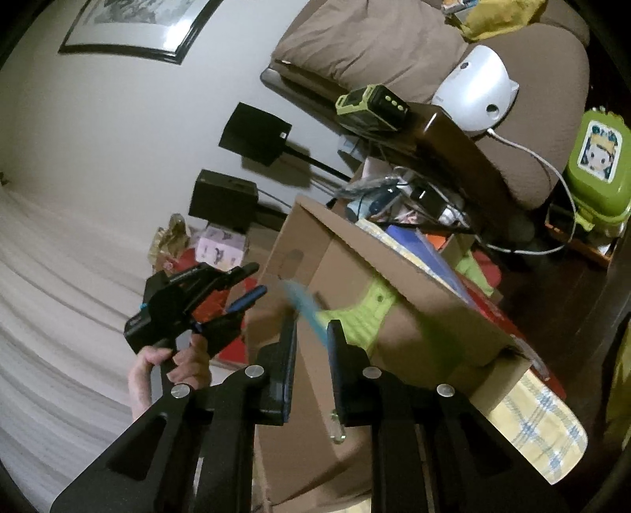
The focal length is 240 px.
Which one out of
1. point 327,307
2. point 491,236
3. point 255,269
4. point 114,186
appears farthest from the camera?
point 114,186

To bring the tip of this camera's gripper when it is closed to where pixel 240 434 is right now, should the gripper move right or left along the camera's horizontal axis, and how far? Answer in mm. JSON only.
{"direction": "left", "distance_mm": 19}

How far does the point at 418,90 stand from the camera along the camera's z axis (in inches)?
20.24

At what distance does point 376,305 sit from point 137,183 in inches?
45.27

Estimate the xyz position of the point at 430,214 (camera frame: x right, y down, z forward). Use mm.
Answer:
(243, -96, 439)

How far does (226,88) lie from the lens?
2.562 feet

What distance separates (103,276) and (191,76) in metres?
0.906

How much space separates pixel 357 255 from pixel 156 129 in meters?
1.039

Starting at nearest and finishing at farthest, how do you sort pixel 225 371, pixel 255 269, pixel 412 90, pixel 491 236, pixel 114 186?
pixel 255 269 → pixel 491 236 → pixel 412 90 → pixel 225 371 → pixel 114 186

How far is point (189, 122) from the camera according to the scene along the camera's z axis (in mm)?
820

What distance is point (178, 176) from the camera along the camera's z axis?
0.923 metres

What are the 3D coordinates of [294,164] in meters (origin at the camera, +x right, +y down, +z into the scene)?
(-0.067, -0.429, 1.011)

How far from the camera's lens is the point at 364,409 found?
6.4cm

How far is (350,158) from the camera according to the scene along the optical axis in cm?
100.8

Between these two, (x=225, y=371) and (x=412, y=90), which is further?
(x=225, y=371)

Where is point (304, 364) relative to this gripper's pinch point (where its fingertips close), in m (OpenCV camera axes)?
(-0.009, 0.122, 0.223)

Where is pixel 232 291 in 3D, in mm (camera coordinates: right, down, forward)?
(-260, 99, 792)

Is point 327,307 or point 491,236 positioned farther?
point 491,236

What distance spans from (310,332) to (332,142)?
88.7cm

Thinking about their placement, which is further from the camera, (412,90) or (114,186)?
(114,186)

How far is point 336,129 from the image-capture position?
94.3 centimetres

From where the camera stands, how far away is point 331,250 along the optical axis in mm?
409

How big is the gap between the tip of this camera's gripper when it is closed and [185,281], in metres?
0.177

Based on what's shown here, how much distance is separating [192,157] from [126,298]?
64.5 centimetres

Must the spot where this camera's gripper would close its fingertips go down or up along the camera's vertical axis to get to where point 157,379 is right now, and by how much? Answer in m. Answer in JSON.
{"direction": "down", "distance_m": 0.075}

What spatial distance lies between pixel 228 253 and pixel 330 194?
0.575 meters

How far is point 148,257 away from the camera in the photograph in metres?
0.773
